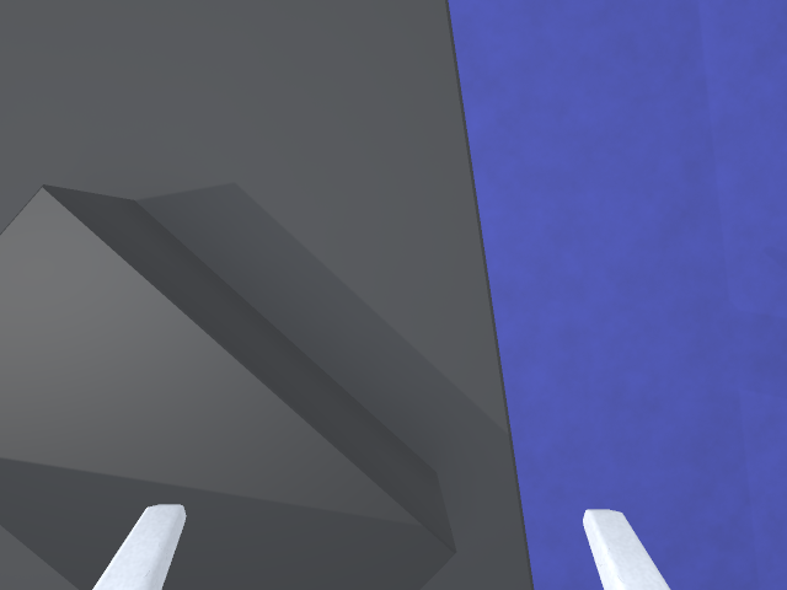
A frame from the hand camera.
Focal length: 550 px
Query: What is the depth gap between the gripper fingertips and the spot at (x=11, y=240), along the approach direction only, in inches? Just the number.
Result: 4.5
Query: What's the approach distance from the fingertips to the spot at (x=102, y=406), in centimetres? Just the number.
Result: 8.8
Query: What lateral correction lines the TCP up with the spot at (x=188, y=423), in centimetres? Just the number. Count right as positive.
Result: -7.6
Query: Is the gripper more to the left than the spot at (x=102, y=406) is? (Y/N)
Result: N
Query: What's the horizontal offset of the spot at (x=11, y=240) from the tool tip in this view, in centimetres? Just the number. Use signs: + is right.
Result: -13.9
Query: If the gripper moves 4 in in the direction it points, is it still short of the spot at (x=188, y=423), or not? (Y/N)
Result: N
